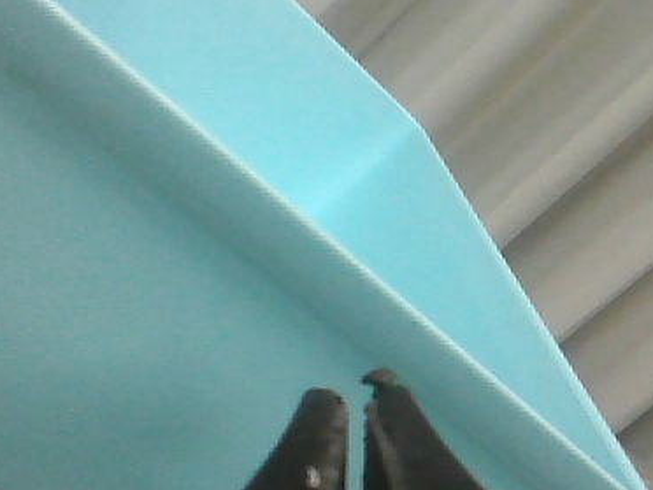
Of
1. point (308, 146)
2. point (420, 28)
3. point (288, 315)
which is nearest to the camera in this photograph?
point (288, 315)

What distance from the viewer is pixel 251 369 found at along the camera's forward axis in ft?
0.598

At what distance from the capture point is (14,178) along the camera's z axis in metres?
0.158

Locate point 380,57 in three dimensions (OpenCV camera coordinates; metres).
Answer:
(0.041, -0.142, 0.654)

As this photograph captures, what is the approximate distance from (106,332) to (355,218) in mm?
290

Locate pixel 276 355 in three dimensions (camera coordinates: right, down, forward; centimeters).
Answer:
(-1.0, 2.3, 18.1)

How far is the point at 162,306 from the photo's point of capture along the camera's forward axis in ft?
0.568

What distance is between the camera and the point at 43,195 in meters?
0.160

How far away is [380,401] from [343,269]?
0.066 m

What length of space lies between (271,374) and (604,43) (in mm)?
563

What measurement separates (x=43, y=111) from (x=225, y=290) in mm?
48

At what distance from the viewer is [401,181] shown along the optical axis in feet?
1.478

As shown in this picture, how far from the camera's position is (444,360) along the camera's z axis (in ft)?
0.603

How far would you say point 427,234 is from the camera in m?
0.391

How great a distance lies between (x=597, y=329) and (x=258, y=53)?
0.466m

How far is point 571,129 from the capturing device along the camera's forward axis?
69.3cm

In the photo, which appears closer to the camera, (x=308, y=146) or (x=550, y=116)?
(x=308, y=146)

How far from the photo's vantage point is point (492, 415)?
0.192m

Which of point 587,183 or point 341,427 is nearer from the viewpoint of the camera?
point 341,427

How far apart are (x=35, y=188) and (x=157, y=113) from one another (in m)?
0.027

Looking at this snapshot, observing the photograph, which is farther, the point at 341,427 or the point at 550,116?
the point at 550,116

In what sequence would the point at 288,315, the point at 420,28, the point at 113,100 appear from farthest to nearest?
the point at 420,28
the point at 288,315
the point at 113,100

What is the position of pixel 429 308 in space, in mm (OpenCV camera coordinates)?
(42, 26, 349)
